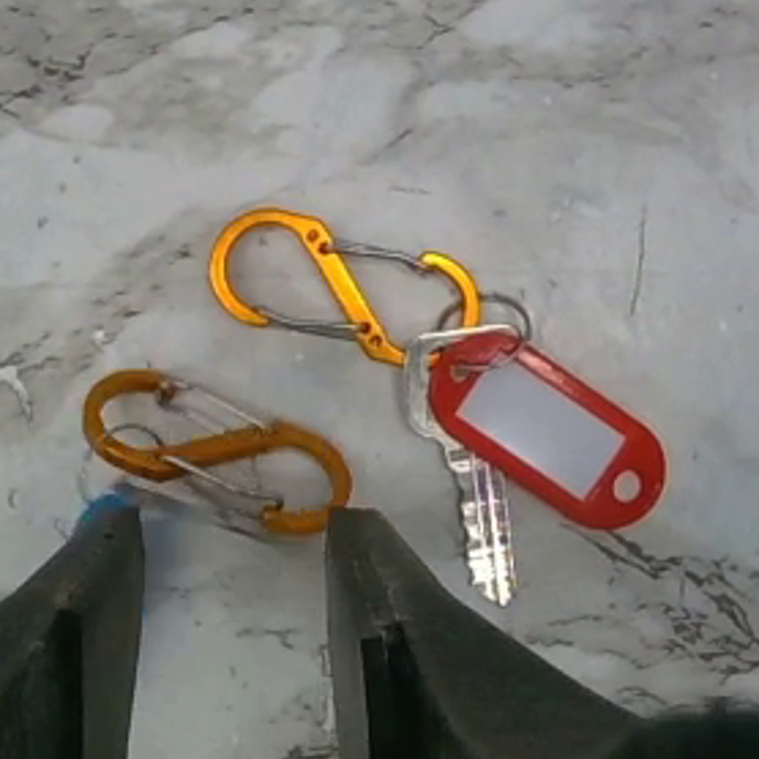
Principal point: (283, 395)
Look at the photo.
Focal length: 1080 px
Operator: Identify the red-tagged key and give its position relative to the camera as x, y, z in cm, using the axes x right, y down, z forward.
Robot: (4.7, 0.7, 20.0)
